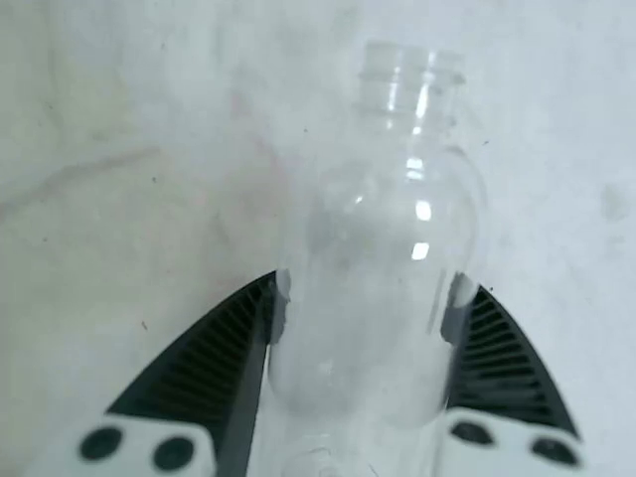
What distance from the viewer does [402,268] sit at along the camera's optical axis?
13.0 centimetres

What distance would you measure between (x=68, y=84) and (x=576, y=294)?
0.167 meters

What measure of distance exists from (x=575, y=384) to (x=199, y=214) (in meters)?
0.139

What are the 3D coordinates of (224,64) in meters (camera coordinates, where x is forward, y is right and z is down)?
(0.126, -0.029, -0.049)

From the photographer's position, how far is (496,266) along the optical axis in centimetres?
14.5

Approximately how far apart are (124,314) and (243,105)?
0.073 metres

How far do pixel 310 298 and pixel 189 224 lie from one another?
4.3 cm

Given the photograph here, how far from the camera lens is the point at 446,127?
128 mm

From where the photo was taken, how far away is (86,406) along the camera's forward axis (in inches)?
5.66

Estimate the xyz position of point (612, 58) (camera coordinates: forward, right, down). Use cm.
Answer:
(13.4, 8.5, -5.4)

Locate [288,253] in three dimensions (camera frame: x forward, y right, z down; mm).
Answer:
(132, -11, 4)

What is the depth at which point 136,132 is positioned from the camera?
0.418 feet

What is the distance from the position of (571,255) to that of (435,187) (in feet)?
0.181

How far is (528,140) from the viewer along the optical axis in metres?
0.137

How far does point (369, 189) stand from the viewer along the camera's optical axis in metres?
0.126

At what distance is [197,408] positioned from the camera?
0.290 feet

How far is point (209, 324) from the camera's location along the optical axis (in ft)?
0.365

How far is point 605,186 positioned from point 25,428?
19.9cm
